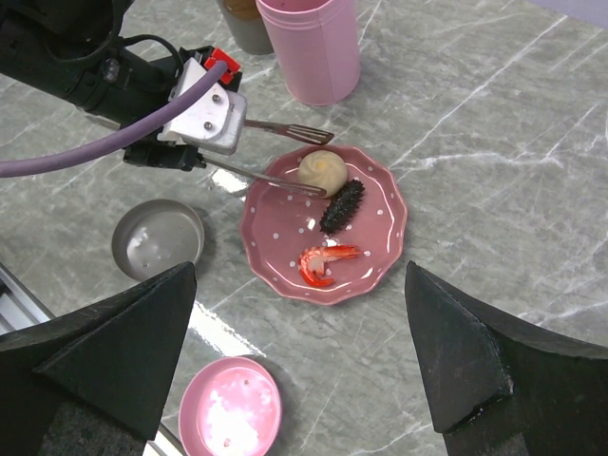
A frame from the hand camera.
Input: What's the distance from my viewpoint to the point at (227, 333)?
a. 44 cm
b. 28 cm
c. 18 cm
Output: a. 44 cm
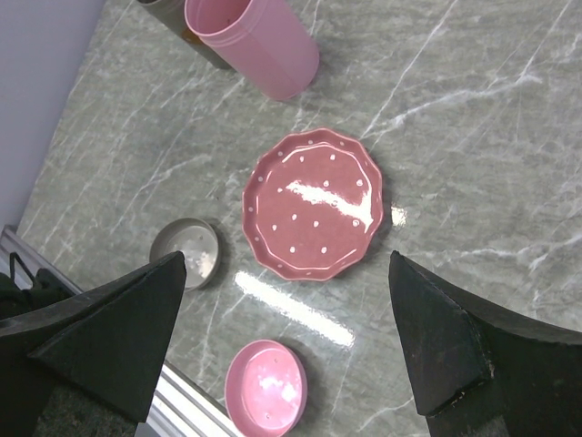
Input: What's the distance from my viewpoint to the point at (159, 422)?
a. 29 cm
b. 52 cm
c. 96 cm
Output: b. 52 cm
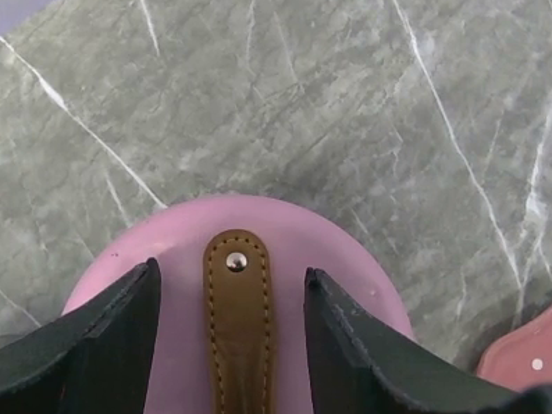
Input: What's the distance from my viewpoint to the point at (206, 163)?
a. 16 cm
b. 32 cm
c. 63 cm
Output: b. 32 cm
